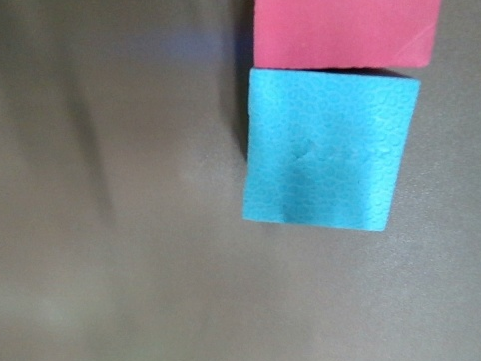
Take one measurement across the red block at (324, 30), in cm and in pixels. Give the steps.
Actual size ≈ 5.8 cm
Opposite edges: (254, 30), (435, 30)
Size in pixels = 435 − 254 = 181 px
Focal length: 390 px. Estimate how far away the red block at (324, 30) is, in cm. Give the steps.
Depth = focal length × actual size / size in pixels = 390 × 5.8 / 181 = 12.5 cm
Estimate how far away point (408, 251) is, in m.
0.224
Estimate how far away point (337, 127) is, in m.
0.140
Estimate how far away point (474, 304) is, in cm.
23.3
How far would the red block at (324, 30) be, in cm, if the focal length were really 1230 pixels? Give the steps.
Depth = focal length × actual size / size in pixels = 1230 × 5.8 / 181 = 39.4 cm
